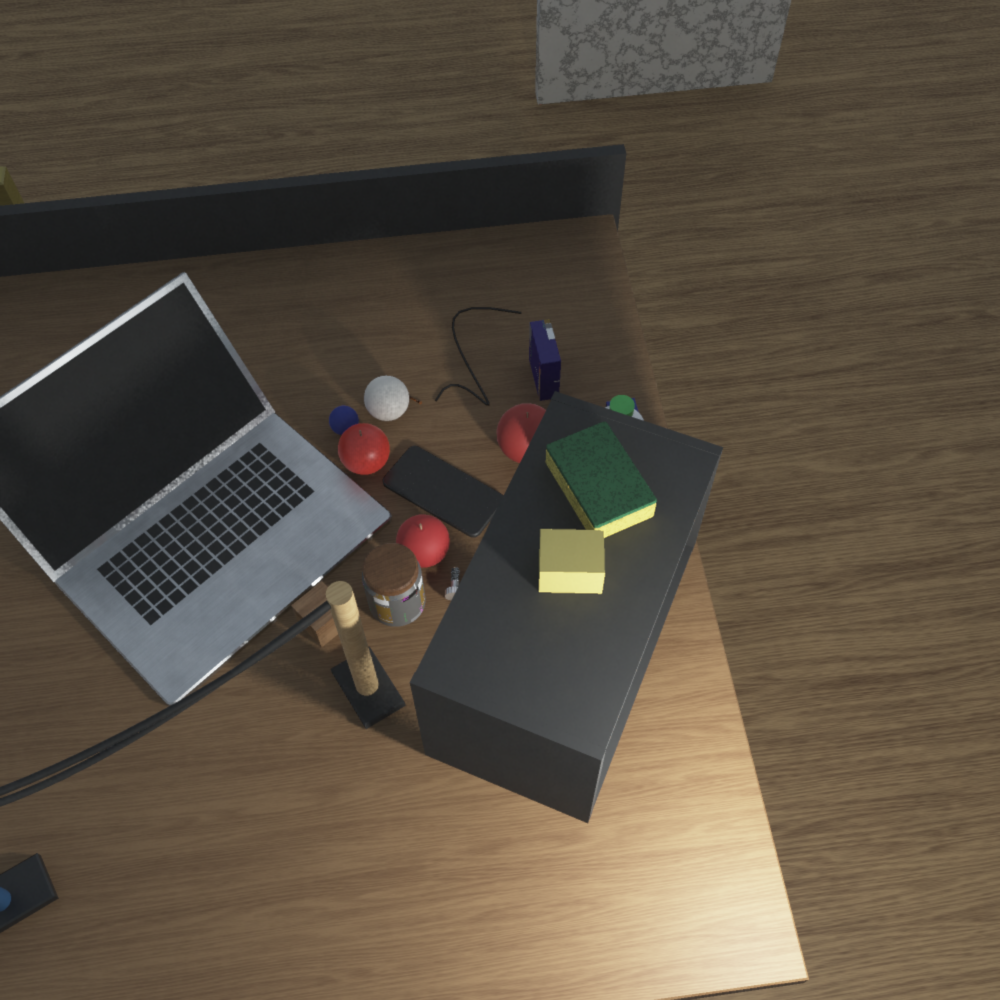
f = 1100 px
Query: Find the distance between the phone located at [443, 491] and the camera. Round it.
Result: about 1.4 m
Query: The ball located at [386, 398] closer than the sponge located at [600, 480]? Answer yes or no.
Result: no
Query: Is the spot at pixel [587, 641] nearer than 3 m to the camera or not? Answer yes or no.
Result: yes
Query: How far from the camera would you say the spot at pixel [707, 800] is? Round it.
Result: about 1.2 m
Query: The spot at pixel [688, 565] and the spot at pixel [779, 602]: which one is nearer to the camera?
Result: the spot at pixel [688, 565]
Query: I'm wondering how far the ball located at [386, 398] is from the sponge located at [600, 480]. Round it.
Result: about 0.4 m
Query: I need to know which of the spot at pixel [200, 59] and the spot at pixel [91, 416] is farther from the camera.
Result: the spot at pixel [200, 59]
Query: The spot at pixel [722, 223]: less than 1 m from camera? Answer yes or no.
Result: no
